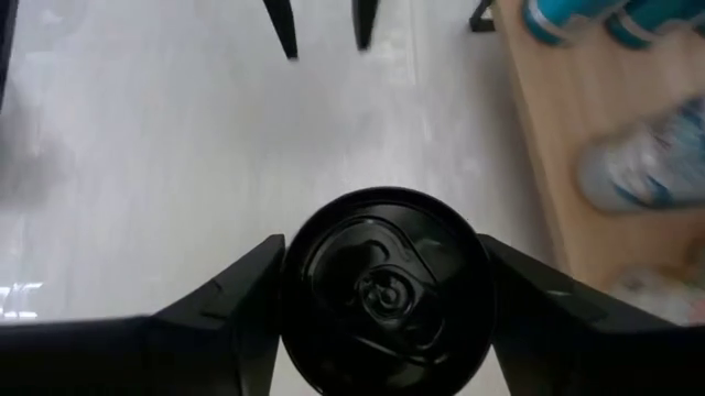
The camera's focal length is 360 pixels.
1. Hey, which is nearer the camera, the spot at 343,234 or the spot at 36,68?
spot at 343,234
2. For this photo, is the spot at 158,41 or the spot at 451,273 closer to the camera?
spot at 451,273
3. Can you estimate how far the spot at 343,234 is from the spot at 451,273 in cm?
2.8
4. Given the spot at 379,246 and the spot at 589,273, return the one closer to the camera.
spot at 379,246
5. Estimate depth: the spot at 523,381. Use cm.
7.7
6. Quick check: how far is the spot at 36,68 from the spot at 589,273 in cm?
41.8
